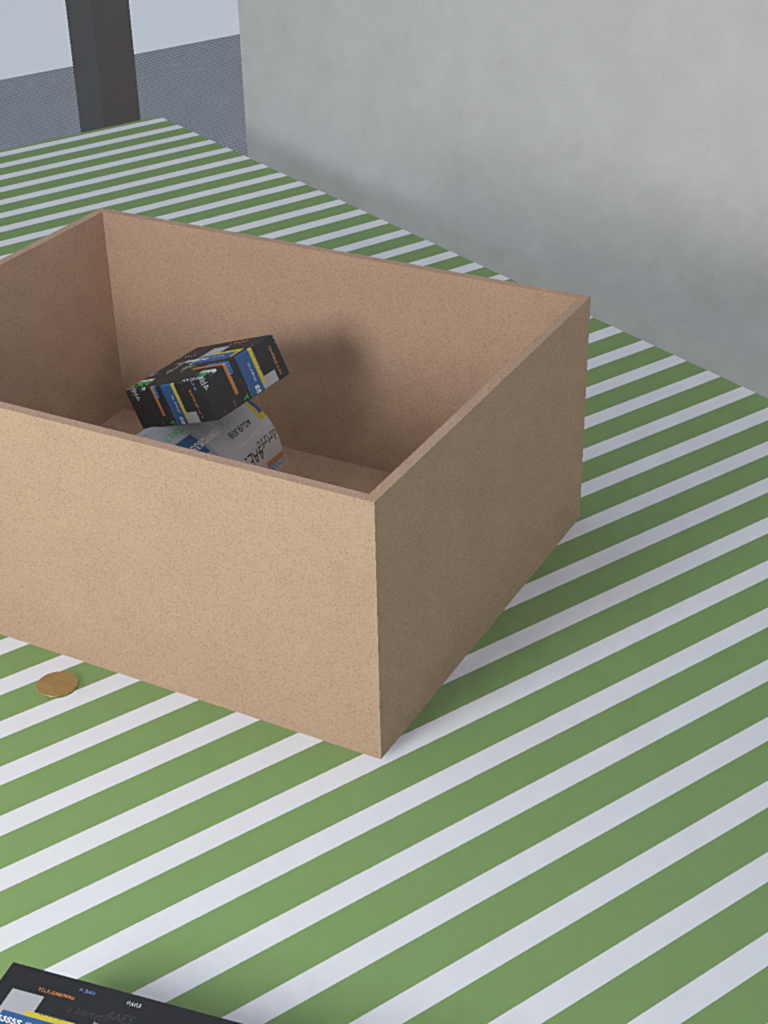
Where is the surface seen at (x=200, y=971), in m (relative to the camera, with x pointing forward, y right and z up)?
(0.769, -0.089, -0.223)

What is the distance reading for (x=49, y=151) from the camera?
188.1 centimetres

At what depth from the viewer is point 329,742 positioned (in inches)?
36.15

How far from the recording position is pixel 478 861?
831 mm

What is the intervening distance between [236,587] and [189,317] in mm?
373

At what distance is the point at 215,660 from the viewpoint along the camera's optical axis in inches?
36.71

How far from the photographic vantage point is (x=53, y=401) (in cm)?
120.1

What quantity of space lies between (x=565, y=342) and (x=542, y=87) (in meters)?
0.653

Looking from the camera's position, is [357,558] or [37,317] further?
[37,317]

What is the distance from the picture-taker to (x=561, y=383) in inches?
40.61

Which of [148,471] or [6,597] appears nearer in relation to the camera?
[148,471]

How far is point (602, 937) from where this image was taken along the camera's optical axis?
0.783 metres

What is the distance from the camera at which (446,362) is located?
1115 millimetres

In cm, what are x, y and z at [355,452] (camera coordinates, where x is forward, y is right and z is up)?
(119.3, -2.1, 4.5)

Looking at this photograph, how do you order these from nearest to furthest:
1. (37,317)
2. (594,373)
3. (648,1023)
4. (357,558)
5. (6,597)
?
1. (648,1023)
2. (357,558)
3. (6,597)
4. (37,317)
5. (594,373)

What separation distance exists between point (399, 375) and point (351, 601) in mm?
319

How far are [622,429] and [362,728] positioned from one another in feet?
1.446

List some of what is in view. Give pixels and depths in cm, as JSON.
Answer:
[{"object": "coin", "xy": [57, 684], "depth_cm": 96.8}]
